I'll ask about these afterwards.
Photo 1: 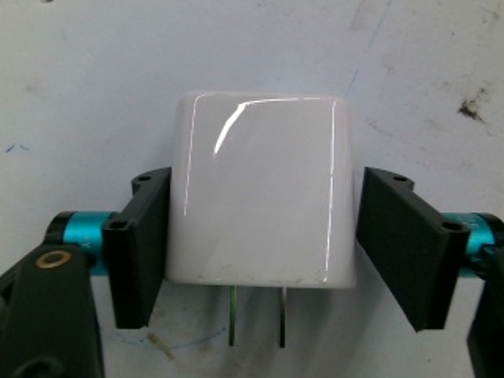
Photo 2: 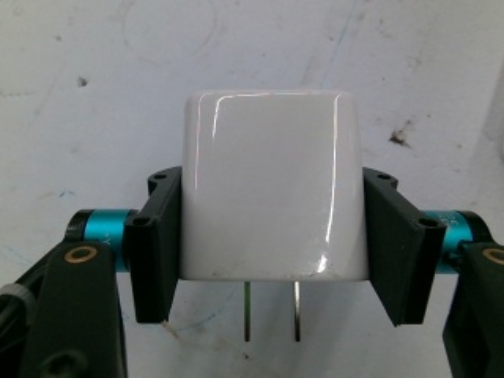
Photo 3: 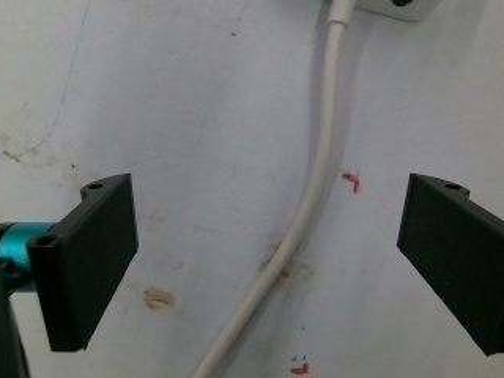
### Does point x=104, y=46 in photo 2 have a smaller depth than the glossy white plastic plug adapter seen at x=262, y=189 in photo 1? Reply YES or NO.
NO

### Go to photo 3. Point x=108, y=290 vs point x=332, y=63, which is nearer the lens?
Point x=108, y=290

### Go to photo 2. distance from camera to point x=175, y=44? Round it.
17 centimetres

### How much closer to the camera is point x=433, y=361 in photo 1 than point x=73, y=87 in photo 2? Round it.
7 centimetres

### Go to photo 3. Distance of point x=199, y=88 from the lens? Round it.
17 centimetres

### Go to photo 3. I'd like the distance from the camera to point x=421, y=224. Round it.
10 centimetres

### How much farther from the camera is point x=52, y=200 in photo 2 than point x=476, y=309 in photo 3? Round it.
8 centimetres

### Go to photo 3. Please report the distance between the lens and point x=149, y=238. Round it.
17 centimetres

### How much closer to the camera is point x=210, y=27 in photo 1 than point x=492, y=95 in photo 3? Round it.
5 centimetres

